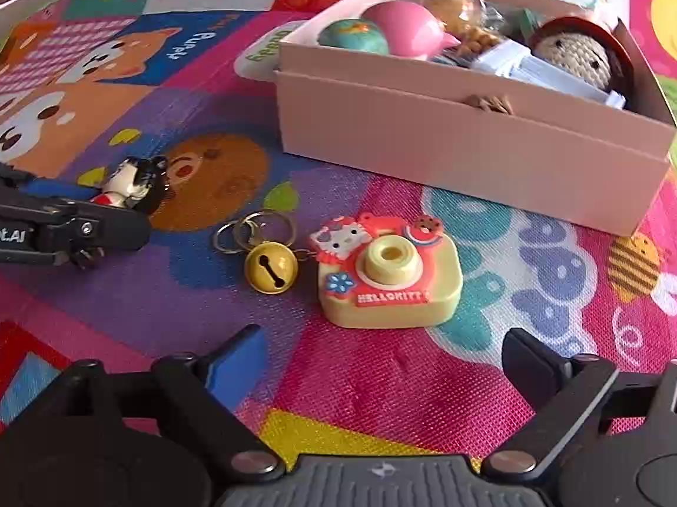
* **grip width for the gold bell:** 2 cm
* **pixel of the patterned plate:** Not visible
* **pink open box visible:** Yes
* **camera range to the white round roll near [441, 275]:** Not in frame
